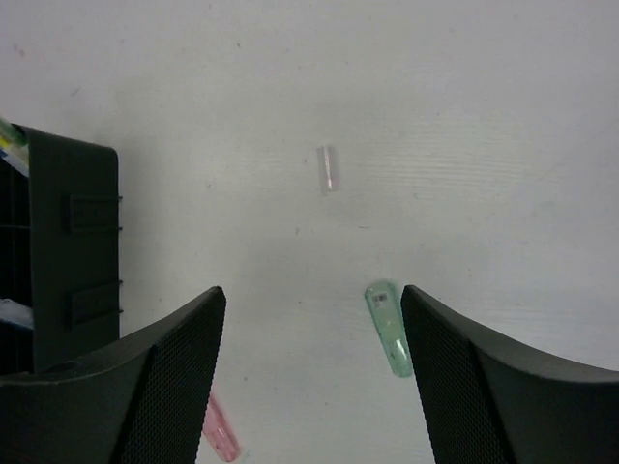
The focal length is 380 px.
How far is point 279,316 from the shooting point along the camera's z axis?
37.1 cm

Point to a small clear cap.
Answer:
(329,168)

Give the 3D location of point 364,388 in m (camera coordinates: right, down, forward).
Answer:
(0.044, 0.140, 0.355)

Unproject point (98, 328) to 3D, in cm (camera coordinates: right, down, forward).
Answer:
(-22.4, 9.2, 38.6)

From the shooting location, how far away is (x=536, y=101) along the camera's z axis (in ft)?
0.990

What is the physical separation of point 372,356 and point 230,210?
19.5cm

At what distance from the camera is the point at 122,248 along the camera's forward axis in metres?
0.411

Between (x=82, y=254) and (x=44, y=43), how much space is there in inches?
9.78

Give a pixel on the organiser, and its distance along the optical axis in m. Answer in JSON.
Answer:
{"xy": [73, 251], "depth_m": 0.352}

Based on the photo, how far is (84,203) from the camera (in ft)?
1.188

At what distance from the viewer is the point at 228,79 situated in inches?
14.40

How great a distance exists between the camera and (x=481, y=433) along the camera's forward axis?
7.8 centimetres

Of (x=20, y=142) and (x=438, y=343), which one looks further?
(x=20, y=142)

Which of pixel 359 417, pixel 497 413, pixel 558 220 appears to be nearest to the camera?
pixel 497 413

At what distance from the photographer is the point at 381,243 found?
1.120ft

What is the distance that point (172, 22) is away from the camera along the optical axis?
376 mm

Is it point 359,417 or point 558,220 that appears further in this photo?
point 359,417

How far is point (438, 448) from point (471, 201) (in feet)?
0.823

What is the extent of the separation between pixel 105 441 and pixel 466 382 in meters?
0.073
